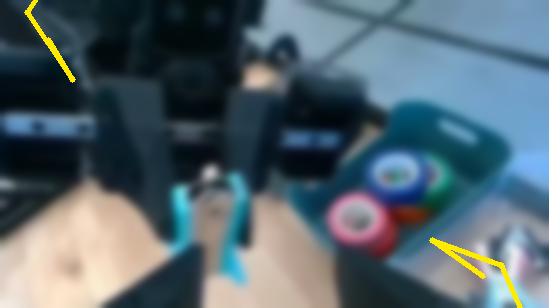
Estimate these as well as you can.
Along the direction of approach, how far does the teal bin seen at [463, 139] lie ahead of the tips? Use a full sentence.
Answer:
For the fingertips to be even with the teal bin seen at [463, 139], the arm must advance 29.8 centimetres.
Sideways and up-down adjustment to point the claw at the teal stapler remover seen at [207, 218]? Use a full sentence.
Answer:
To face the teal stapler remover seen at [207, 218] head-on, the hand should translate 2.1 centimetres to the left and 0.9 centimetres up.
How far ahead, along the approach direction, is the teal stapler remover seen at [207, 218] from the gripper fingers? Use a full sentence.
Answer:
The teal stapler remover seen at [207, 218] lies ahead of the gripper tips, along the gripper axis, by 1.2 centimetres.
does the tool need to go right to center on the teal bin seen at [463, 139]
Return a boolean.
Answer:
True
